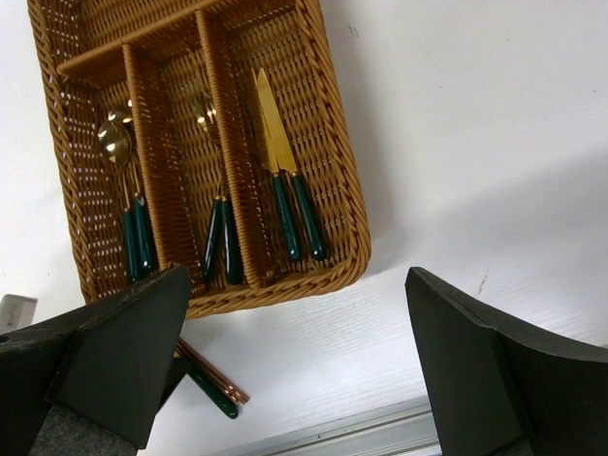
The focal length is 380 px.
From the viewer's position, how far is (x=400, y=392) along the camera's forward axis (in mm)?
347

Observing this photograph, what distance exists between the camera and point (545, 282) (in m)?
0.308

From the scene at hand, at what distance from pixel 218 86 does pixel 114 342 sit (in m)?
0.291

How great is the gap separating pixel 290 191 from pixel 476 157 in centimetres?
16.8

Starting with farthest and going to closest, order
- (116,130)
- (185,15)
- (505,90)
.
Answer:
(116,130) → (185,15) → (505,90)

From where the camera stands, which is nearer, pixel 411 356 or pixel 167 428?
pixel 411 356

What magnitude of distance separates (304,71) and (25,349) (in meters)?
0.341

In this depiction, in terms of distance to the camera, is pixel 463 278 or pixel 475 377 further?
pixel 463 278

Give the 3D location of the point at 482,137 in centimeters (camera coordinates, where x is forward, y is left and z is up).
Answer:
(32.1, -15.3, 7.8)

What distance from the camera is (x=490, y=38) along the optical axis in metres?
0.318

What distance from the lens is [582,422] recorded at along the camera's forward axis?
0.055 metres

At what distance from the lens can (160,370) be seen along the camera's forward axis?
0.406 ft

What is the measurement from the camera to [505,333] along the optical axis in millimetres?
81

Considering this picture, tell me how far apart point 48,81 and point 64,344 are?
1.386 ft

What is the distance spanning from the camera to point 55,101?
0.394 m

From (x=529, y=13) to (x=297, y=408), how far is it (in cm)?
41.4

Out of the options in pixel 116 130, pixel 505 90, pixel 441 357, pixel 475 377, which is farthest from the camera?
pixel 116 130

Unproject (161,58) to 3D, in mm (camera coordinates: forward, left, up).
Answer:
(397, 149, 177)

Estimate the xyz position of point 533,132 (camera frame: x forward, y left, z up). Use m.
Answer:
(0.309, -0.191, 0.079)

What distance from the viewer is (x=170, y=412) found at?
1.394 ft

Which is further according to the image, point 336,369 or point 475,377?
point 336,369

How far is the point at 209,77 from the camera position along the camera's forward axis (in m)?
0.338

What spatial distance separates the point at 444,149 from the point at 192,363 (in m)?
0.332
